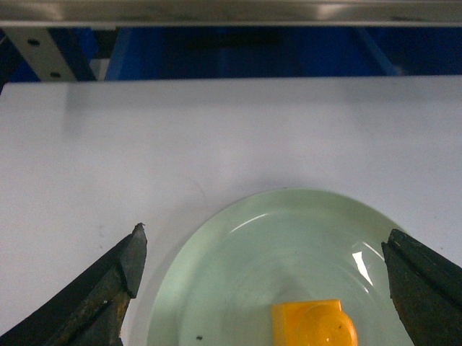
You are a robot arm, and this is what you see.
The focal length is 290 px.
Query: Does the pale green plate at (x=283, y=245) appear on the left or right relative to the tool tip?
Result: right
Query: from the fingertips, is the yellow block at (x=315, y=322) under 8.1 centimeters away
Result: yes
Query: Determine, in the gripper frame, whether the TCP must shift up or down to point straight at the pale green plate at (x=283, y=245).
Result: down
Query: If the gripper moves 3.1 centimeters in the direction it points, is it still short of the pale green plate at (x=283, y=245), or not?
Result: yes
